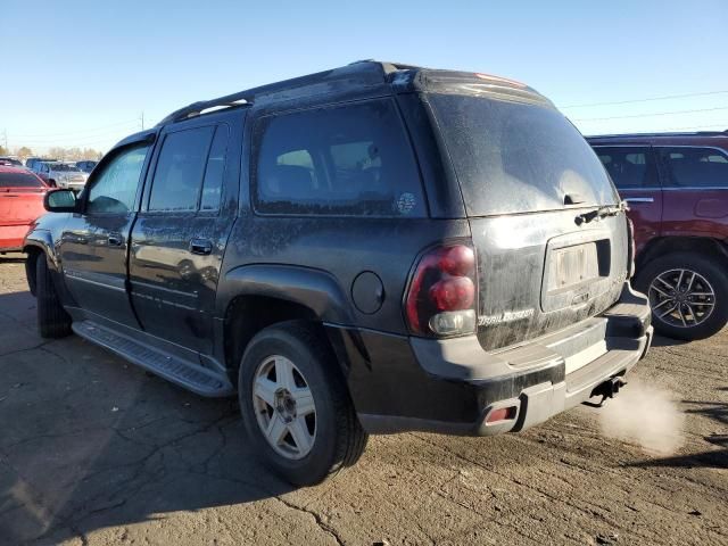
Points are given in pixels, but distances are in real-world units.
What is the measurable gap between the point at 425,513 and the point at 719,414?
7.45 feet

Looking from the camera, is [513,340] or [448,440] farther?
[448,440]

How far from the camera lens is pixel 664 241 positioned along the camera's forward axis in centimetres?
543

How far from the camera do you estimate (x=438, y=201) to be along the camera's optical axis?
92.7 inches

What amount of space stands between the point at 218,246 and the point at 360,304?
1127 millimetres

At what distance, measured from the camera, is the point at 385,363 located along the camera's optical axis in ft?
7.97

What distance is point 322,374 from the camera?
267cm

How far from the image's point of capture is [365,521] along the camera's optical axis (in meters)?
2.66

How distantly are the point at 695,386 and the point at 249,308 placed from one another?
331 cm

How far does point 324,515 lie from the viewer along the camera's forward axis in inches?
107

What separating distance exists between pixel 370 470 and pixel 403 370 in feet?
3.29

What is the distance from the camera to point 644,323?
315cm

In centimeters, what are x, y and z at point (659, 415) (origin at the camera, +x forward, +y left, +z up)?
(369, -192, -93)

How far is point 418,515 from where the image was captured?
2.69 metres

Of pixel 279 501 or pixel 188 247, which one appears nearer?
pixel 279 501

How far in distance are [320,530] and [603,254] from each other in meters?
2.06

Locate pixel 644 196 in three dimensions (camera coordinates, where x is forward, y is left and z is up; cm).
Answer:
(551, -272, 75)

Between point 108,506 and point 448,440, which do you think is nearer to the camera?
point 108,506

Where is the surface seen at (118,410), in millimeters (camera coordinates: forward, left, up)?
(3939, 1701, -951)

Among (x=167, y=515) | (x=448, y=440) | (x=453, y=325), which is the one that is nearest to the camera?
(x=453, y=325)

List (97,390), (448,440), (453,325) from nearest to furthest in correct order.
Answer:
(453,325) < (448,440) < (97,390)

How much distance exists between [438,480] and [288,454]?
80 centimetres

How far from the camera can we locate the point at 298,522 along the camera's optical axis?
8.74 ft
